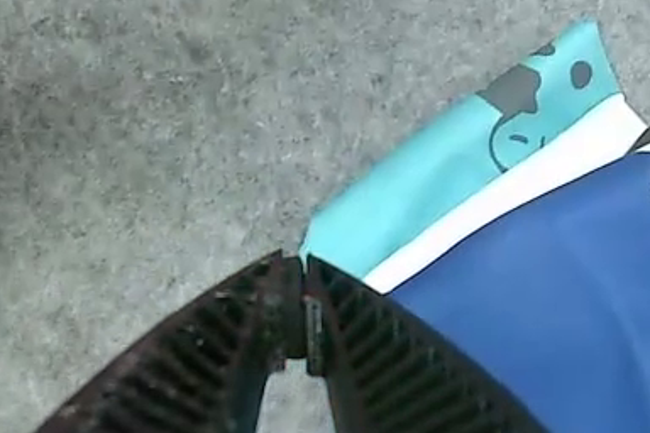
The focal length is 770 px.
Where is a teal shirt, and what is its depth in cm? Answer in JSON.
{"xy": [528, 105], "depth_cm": 28.4}
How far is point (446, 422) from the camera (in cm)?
9.5
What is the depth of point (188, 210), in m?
0.27
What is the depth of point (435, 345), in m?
0.11
